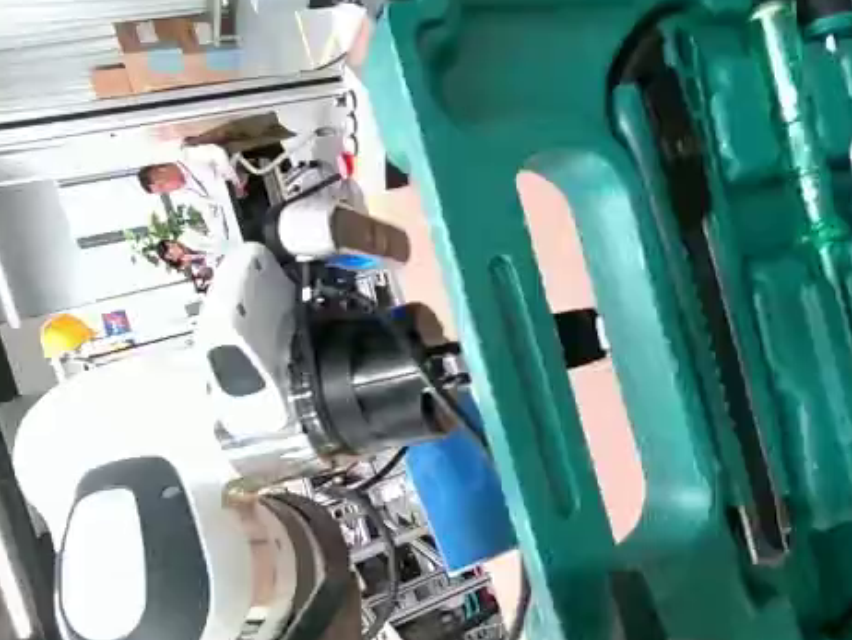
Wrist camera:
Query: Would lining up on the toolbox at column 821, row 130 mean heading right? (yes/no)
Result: Yes.
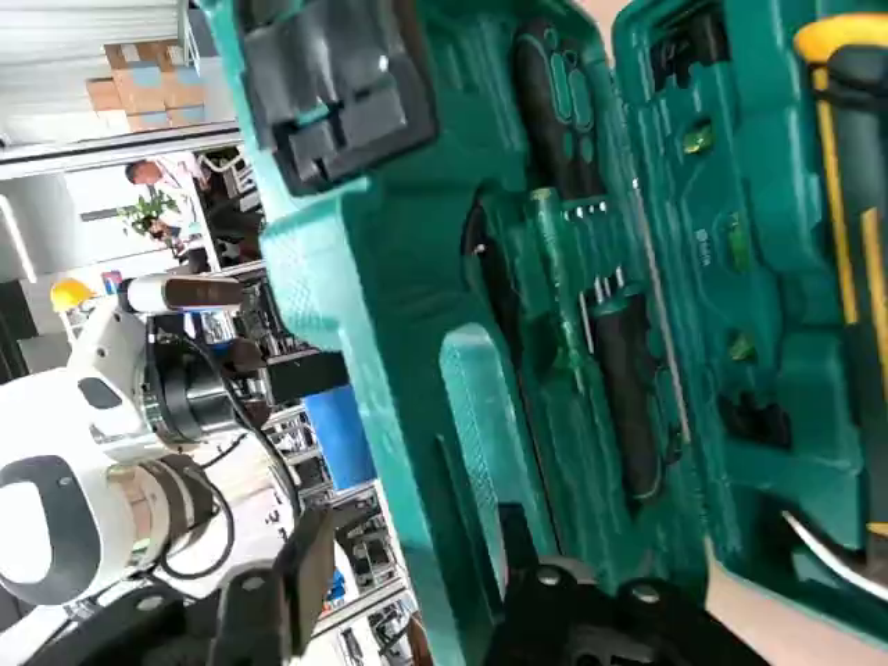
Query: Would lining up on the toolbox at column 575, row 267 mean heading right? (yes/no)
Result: Yes.
